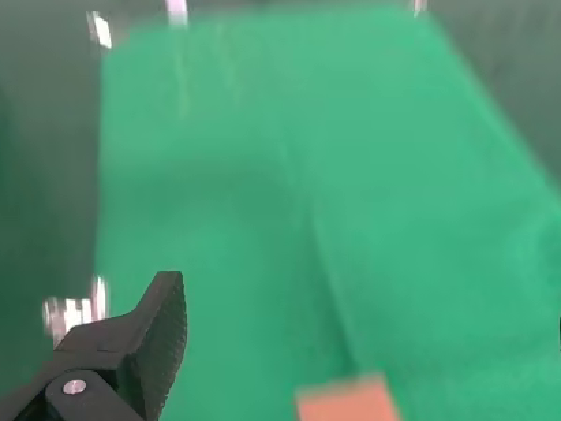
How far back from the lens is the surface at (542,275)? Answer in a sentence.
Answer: Its depth is about 26.6 in.
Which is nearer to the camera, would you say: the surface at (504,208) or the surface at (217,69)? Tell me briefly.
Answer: Going with the surface at (504,208).
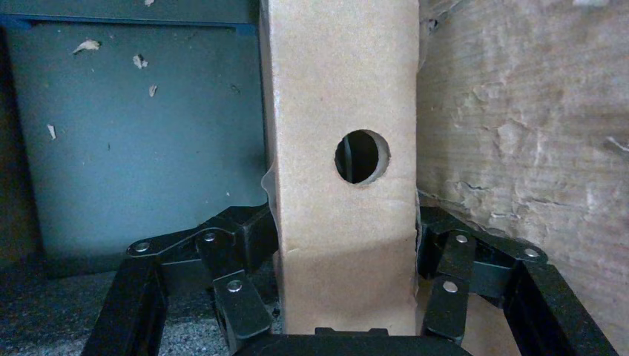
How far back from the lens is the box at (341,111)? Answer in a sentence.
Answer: Its depth is about 4.5 in.
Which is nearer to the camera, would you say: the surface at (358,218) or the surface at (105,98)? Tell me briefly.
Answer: Going with the surface at (358,218).
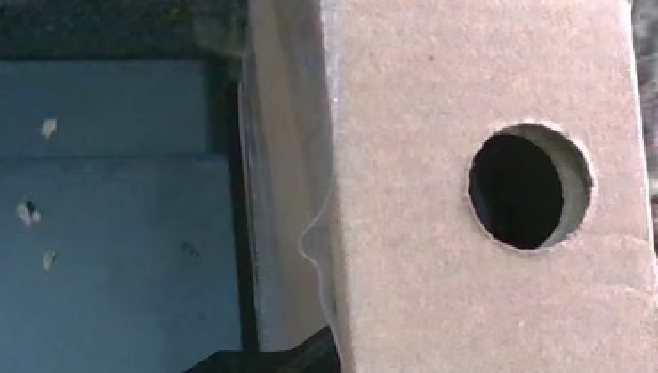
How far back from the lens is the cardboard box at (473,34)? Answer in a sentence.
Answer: Its depth is about 4.7 in.
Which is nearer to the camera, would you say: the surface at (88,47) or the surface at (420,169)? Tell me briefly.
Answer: Going with the surface at (420,169).
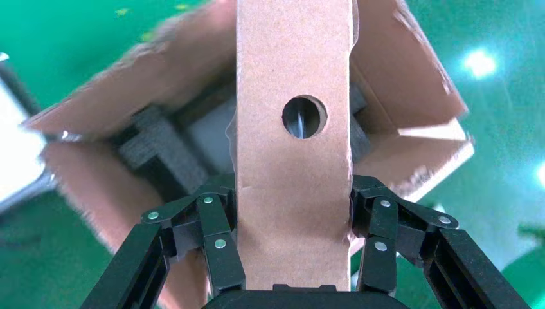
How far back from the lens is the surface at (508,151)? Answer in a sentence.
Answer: Its depth is about 24.1 in.
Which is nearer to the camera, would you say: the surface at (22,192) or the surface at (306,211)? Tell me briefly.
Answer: Going with the surface at (306,211).
